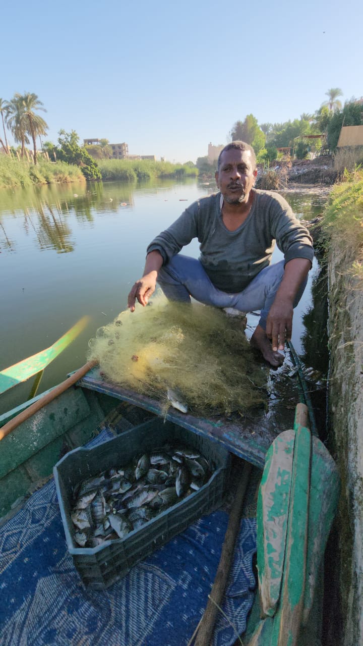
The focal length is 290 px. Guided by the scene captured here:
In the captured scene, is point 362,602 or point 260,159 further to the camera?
point 260,159

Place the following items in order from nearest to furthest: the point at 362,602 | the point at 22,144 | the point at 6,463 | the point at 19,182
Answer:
1. the point at 362,602
2. the point at 6,463
3. the point at 19,182
4. the point at 22,144

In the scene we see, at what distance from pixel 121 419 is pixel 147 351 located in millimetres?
978

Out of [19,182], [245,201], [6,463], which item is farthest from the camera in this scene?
[19,182]

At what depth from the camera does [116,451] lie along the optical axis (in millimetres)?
2432

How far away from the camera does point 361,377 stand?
1.60 meters

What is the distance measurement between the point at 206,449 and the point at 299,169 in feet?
124

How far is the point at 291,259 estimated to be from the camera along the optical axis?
2.40m

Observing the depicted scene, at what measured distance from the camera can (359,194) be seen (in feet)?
11.8

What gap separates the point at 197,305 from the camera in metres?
3.51

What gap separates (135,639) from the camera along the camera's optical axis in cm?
167

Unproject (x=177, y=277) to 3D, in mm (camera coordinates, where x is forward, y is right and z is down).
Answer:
(3273, -42, -508)

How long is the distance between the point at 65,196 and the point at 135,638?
109 ft

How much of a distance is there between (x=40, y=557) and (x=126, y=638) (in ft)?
2.49

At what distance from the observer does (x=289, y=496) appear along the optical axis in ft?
4.39

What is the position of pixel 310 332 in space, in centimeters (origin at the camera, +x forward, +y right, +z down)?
(561, 247, 18)

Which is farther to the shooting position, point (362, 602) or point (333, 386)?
point (333, 386)

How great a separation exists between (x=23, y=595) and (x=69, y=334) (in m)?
4.11

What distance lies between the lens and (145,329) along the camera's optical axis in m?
3.00

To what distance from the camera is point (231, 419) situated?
2.14m

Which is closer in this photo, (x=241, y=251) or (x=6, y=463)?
(x=6, y=463)

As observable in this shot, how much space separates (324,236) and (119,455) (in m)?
5.20

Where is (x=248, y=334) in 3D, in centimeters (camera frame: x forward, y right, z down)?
(436, 100, 18)
